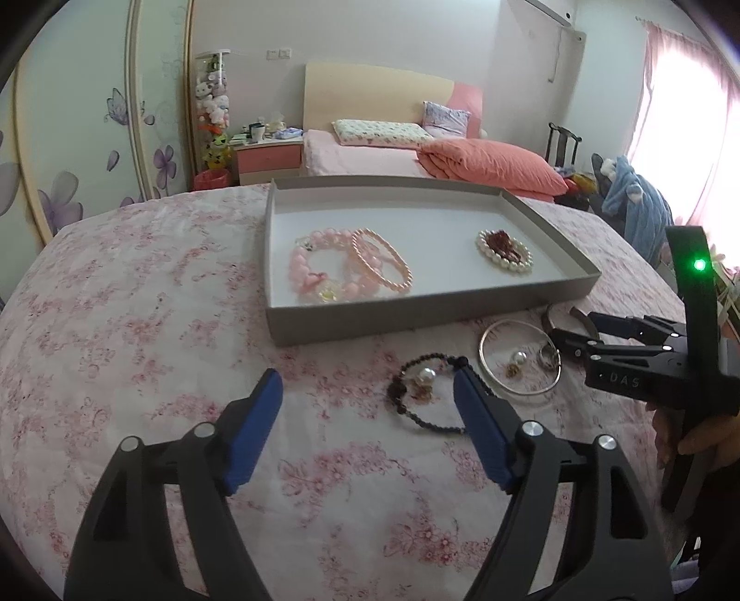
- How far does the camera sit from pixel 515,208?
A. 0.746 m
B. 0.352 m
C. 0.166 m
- B
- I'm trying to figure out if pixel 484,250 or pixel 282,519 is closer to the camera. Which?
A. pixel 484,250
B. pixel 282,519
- B
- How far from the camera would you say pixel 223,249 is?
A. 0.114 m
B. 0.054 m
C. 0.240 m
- C
